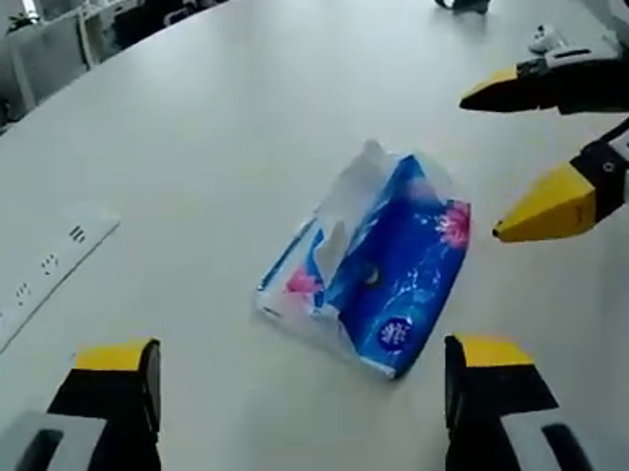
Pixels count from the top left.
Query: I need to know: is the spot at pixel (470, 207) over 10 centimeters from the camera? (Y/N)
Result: Y.
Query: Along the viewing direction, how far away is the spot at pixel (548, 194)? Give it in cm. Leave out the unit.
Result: 12.1
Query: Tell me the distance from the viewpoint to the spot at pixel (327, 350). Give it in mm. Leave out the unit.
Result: 195
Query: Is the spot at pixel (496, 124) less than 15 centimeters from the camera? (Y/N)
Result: N.
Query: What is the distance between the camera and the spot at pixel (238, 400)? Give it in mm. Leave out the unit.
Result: 179
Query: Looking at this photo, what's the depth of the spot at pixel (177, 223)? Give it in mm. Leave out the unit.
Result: 273
